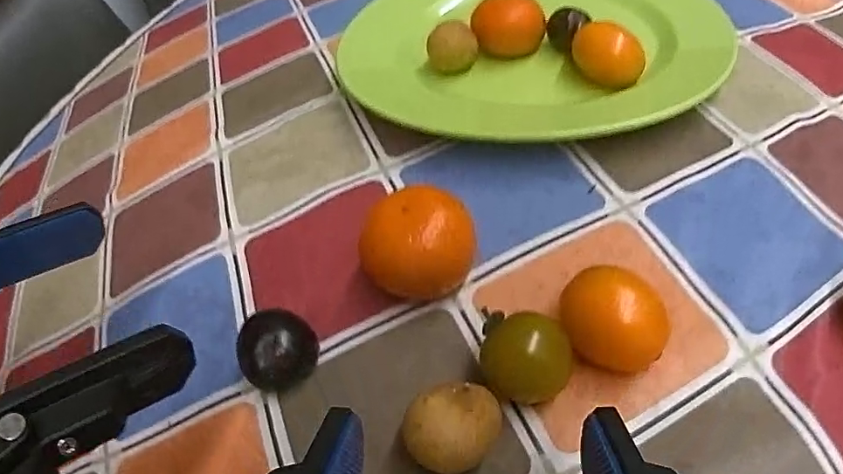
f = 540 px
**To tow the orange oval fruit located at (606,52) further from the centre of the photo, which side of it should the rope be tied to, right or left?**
Right.

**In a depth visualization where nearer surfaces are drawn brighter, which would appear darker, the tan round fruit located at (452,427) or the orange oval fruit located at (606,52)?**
The orange oval fruit.

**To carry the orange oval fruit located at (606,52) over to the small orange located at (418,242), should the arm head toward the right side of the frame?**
No.

